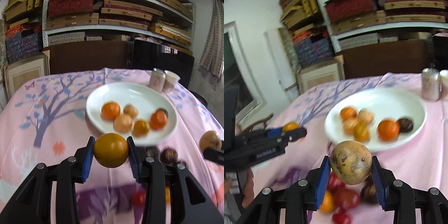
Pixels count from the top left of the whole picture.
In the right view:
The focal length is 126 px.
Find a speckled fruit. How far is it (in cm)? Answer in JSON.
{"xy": [351, 163], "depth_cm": 10.9}
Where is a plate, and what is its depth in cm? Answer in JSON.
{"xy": [416, 104], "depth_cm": 29.9}
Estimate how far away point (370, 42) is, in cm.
98.5
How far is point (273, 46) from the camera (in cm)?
103.4
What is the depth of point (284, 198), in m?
0.061
